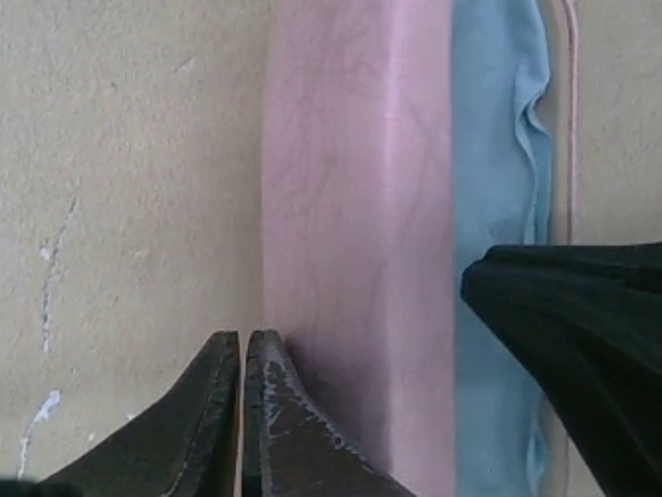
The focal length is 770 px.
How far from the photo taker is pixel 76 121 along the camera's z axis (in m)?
0.17

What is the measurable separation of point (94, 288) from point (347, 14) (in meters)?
0.10

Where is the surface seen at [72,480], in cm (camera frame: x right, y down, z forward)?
(-2.7, 2.4, 7.8)

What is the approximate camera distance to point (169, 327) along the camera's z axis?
188 mm

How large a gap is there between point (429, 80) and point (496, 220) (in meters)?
0.09

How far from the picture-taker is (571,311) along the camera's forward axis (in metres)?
0.14

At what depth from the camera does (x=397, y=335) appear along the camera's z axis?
0.396 ft

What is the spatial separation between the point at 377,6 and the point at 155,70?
7.6cm

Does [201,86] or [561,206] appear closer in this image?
[201,86]

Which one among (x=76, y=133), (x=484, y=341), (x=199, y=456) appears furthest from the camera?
(x=484, y=341)

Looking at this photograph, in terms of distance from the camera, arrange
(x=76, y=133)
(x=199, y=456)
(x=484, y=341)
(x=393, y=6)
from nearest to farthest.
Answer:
(x=199, y=456), (x=393, y=6), (x=76, y=133), (x=484, y=341)

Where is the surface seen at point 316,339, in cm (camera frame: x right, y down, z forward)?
(-0.3, 1.5, 13.2)

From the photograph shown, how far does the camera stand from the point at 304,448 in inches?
3.65

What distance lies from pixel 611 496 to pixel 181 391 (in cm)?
9.3

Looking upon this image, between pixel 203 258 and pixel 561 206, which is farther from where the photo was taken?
pixel 561 206

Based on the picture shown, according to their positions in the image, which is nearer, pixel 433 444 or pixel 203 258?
pixel 433 444

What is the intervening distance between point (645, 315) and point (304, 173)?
6.1 cm

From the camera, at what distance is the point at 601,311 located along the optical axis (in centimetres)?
13.7

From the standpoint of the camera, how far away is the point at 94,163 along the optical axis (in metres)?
0.18

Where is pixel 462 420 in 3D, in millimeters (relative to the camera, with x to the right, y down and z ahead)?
(34, 44, 203)

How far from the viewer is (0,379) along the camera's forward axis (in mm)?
178

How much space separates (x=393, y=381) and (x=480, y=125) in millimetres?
94

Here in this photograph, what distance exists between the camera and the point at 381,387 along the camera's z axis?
12.1 centimetres
